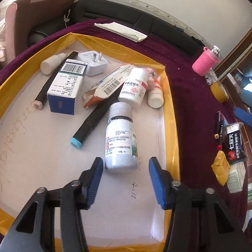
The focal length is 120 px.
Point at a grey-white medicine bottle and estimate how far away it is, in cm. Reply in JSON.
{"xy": [121, 140], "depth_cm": 11.7}
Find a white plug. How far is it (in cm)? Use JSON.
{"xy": [93, 63], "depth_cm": 16.8}
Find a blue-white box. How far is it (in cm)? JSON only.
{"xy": [67, 86], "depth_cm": 12.0}
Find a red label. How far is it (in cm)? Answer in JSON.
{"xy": [144, 85], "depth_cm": 16.2}
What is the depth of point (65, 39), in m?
0.165
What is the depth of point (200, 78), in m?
0.444
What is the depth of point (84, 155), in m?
0.127
